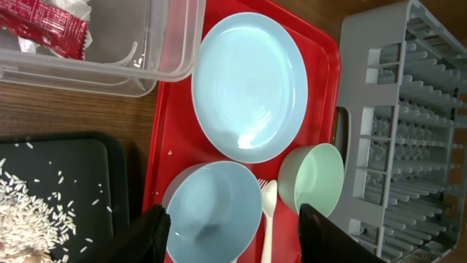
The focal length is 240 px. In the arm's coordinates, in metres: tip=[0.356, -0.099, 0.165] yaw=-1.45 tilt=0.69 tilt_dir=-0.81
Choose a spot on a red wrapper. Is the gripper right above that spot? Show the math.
Red wrapper: at (41, 23)
Where the gripper would land: (137, 154)
Error right in the picture ~ -0.068 m
Error up in the picture ~ 0.097 m
Picture right, in the arm's axes = (cos(yaw), sin(yaw)) = (cos(-1.45), sin(-1.45)) = (0.121, -0.993)
Picture up, in the arm's axes = (-sin(yaw), cos(yaw)) = (0.993, 0.121)
Move = error right * picture right + error up * picture up = -0.068 * (0.121, -0.993) + 0.097 * (0.993, 0.121) = (0.088, 0.079) m
Target = tip + move = (0.356, -0.099) + (0.088, 0.079) = (0.444, -0.020) m
Distance to move = sqrt(0.088**2 + 0.079**2) = 0.118 m
Lined up (within 0.02 m)? 0.118 >= 0.02, so no
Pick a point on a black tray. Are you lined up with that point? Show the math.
Black tray: at (85, 154)
Where the gripper would land: (137, 154)
Error right in the picture ~ -0.047 m
Error up in the picture ~ 0.004 m
Picture right, in the arm's axes = (cos(yaw), sin(yaw)) = (cos(-1.45), sin(-1.45)) = (0.121, -0.993)
Picture up, in the arm's axes = (-sin(yaw), cos(yaw)) = (0.993, 0.121)
Move = error right * picture right + error up * picture up = -0.047 * (0.121, -0.993) + 0.004 * (0.993, 0.121) = (-0.002, 0.047) m
Target = tip + move = (0.356, -0.099) + (-0.002, 0.047) = (0.354, -0.052) m
Distance to move = sqrt((-0.002)**2 + 0.047**2) = 0.047 m
Lined up (within 0.02 m)? 0.047 >= 0.02, so no
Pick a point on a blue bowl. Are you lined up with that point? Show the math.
Blue bowl: at (213, 203)
Where the gripper would land: (137, 154)
Error right in the picture ~ 0.086 m
Error up in the picture ~ -0.068 m
Picture right, in the arm's axes = (cos(yaw), sin(yaw)) = (cos(-1.45), sin(-1.45)) = (0.121, -0.993)
Picture up, in the arm's axes = (-sin(yaw), cos(yaw)) = (0.993, 0.121)
Move = error right * picture right + error up * picture up = 0.086 * (0.121, -0.993) + (-0.068) * (0.993, 0.121) = (-0.057, -0.094) m
Target = tip + move = (0.356, -0.099) + (-0.057, -0.094) = (0.299, -0.193) m
Distance to move = sqrt((-0.057)**2 + (-0.094)**2) = 0.110 m
Lined up (within 0.02 m)? 0.110 >= 0.02, so no
